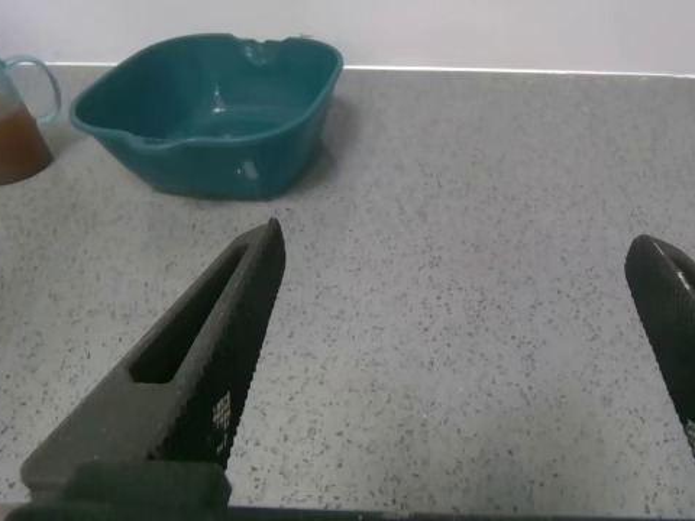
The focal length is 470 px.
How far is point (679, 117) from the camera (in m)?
0.533
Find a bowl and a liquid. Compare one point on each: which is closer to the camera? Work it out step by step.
Bowl: at (204, 110), depth ≈ 51.6 cm
Liquid: at (2, 149), depth ≈ 42.4 cm
Depths: 42.4 < 51.6
Closer: liquid
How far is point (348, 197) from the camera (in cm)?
42.7
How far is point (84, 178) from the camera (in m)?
0.451
